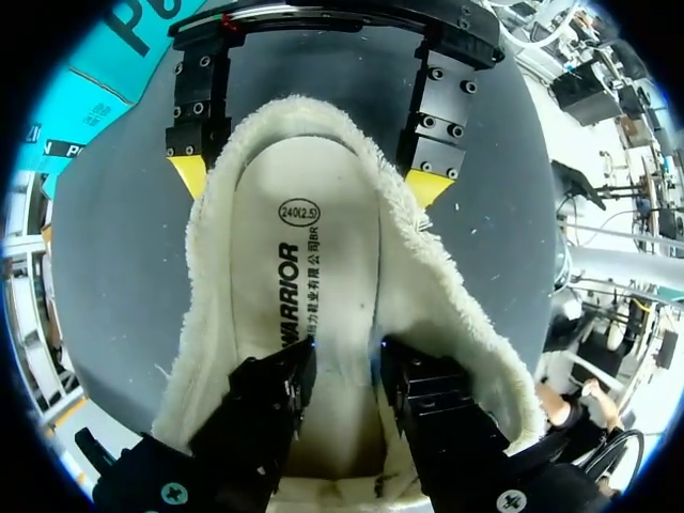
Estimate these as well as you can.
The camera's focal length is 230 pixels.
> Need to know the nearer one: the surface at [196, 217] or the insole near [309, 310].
The surface at [196, 217], I think.
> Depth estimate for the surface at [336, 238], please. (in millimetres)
93 millimetres from the camera.
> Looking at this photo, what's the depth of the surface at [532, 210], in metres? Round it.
Around 0.13 metres.
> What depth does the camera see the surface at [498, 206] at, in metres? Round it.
Maybe 0.12 metres.
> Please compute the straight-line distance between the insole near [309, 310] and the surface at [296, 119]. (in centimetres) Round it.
That's roughly 8 centimetres.
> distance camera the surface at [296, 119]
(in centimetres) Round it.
I'd say 8 centimetres.
